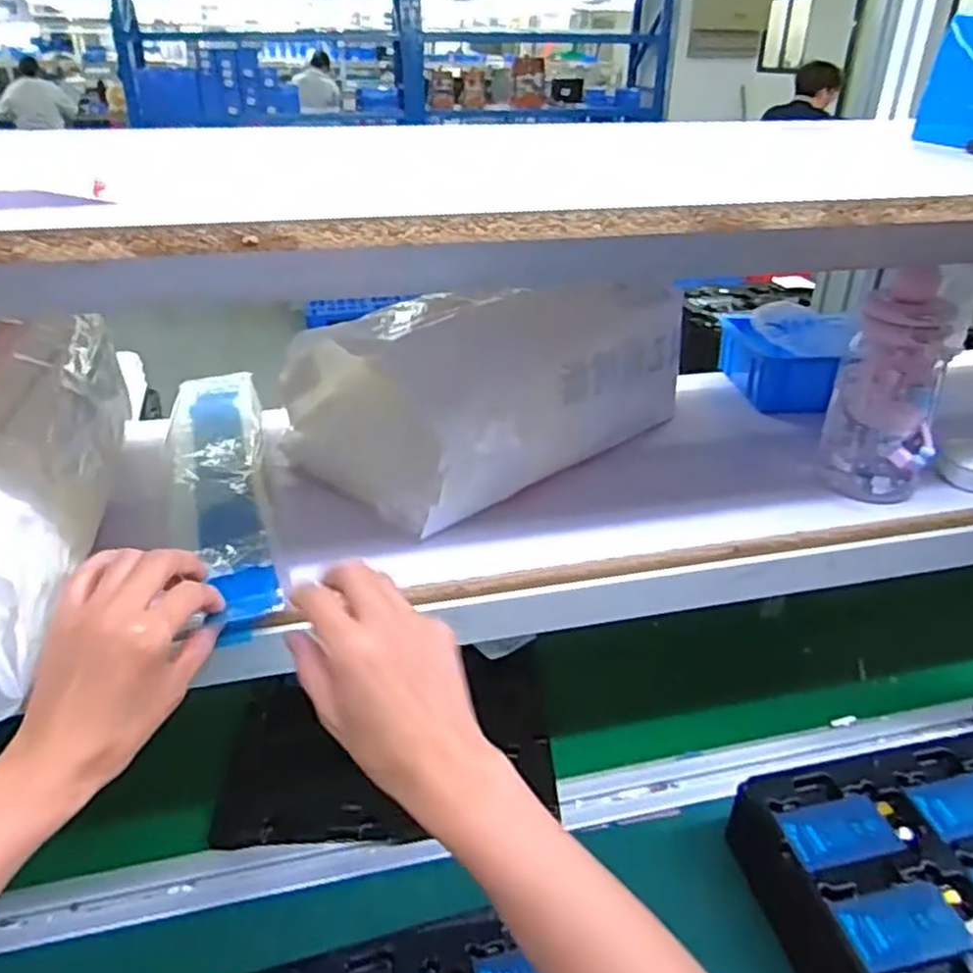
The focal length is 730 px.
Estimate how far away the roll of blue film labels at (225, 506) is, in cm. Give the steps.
Edges: (205, 378), (237, 638)
Real span ≈ 21.8 cm
Span in pixels = √((237 - 205)² + (638 - 378)²) = 262 px
Distance = focal length × real span / span in pixels = 730 × 21.8 / 262 = 60.7 cm
